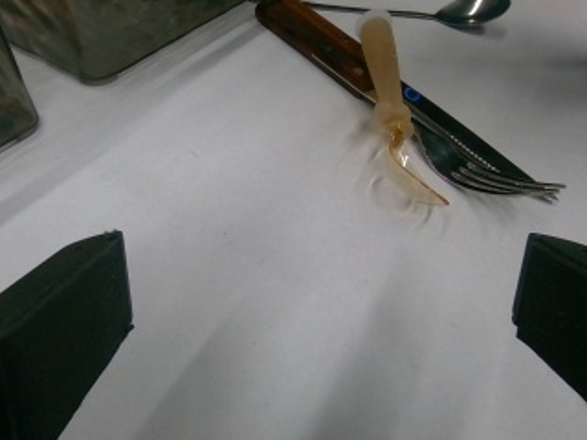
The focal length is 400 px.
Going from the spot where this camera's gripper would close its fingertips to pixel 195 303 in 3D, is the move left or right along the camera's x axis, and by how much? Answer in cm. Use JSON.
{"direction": "left", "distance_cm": 4.1}

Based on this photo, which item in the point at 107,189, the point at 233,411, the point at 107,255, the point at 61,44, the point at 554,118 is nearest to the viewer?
the point at 107,255

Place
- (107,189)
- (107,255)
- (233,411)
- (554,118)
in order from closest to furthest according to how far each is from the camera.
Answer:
(107,255) < (233,411) < (107,189) < (554,118)

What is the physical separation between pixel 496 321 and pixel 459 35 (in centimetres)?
22.6

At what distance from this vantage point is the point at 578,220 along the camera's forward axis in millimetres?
181

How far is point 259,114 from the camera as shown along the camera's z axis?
0.20 m

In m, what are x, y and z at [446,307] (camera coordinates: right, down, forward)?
(0.055, 0.031, 0.143)

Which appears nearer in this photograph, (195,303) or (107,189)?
(195,303)

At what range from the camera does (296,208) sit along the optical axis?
0.16 m

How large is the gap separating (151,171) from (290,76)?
0.10 meters

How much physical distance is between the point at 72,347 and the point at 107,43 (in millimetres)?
167

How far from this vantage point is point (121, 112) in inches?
7.24

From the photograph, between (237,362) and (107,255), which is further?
(237,362)

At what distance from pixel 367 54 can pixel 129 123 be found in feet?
0.42

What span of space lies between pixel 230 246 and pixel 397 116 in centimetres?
9.8

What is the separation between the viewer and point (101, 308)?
0.238 ft

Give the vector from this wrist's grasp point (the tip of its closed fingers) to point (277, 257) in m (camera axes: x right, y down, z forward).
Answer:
(-0.014, 0.007, 0.034)

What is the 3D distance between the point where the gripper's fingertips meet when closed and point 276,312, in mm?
35

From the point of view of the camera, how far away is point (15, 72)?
0.15 meters

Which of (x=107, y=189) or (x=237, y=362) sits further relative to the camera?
(x=107, y=189)

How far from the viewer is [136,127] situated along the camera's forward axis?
0.587ft

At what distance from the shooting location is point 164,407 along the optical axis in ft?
0.36

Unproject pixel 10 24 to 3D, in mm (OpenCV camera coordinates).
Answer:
(-141, -97, 192)

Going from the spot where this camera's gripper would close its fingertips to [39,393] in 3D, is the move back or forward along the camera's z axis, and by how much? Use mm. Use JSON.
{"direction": "back", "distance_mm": 56}

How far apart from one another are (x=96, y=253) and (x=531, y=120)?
0.24 m

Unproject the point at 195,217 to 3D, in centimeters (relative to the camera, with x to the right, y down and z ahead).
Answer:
(-3.8, -0.1, 15.3)

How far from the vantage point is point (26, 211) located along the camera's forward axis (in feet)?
0.47
